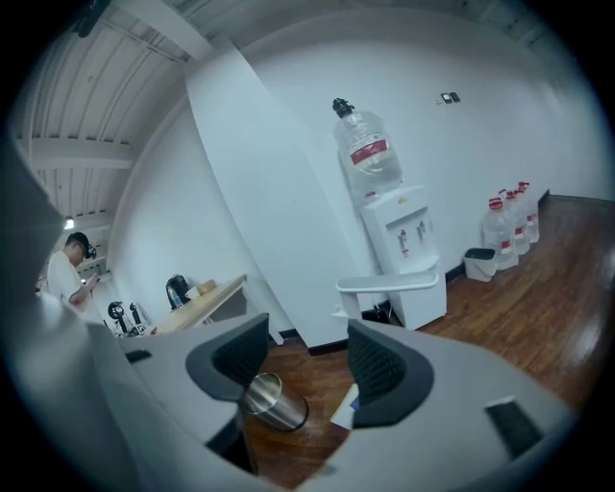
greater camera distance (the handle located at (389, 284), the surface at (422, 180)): the surface at (422, 180)
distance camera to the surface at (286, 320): 47.5 inches
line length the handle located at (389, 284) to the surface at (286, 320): 50.3 inches
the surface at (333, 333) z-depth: 34.0 inches
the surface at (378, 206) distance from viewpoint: 24.1 inches
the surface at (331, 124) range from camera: 31.6 inches
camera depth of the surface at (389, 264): 27.7 inches
